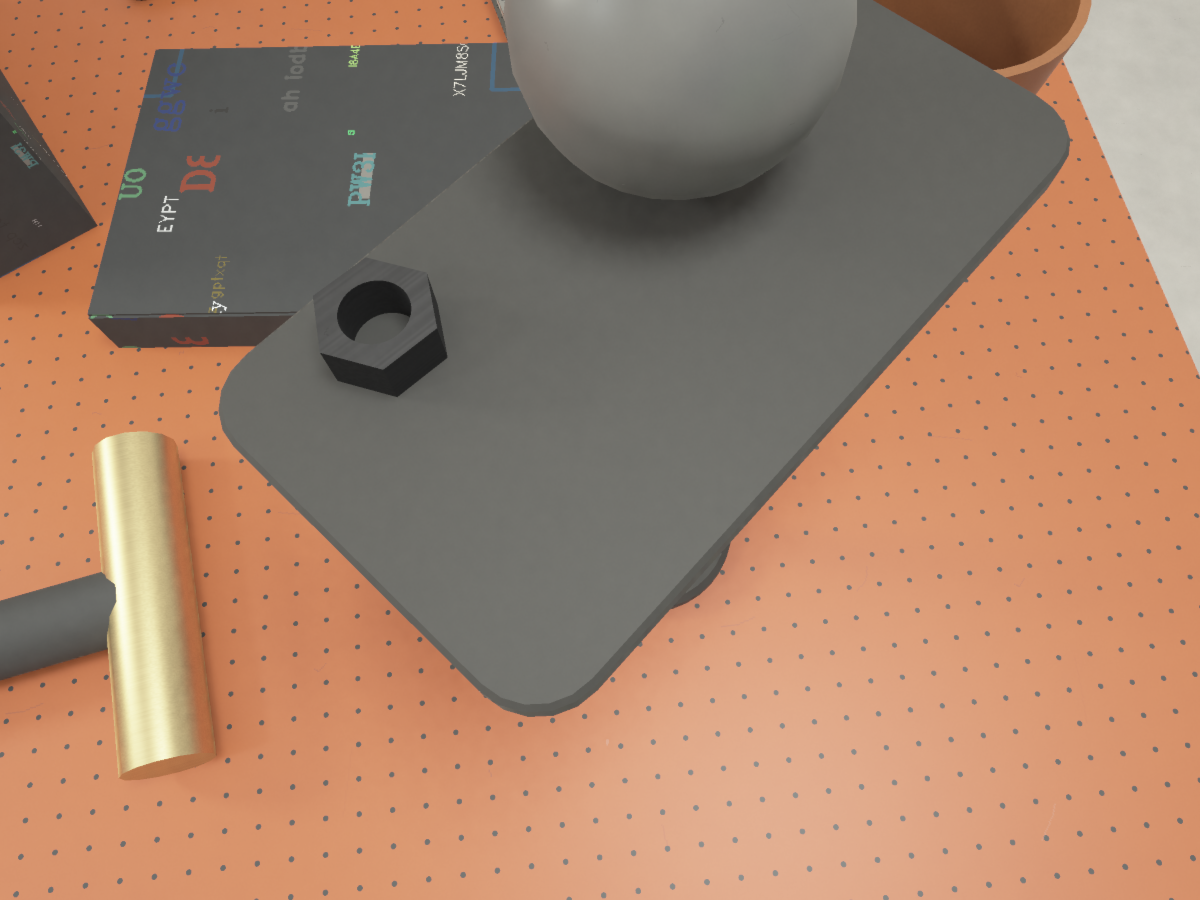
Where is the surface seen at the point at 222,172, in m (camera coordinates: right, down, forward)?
(-0.148, -0.109, 0.349)

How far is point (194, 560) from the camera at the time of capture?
31.1 cm

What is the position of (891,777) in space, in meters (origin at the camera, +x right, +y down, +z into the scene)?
(0.091, 0.102, 0.279)

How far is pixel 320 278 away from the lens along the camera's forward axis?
1.078 ft

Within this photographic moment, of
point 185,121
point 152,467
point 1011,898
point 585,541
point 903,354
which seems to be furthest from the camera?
point 185,121

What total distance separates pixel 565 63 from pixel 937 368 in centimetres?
24.5

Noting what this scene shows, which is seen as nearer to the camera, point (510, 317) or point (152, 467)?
point (510, 317)

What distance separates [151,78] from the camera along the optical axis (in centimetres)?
36.9

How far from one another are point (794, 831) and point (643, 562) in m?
0.17

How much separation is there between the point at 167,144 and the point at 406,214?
0.345ft

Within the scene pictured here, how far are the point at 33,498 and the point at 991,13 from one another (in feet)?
1.21

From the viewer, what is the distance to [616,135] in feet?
0.44

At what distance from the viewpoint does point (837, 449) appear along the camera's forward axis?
32.3 cm

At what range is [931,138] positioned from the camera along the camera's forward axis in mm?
172

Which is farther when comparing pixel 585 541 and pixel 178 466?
pixel 178 466

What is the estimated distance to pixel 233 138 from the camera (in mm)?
356

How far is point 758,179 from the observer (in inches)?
6.64

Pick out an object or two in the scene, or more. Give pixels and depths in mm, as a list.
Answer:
- nut (370, 301): 154 mm
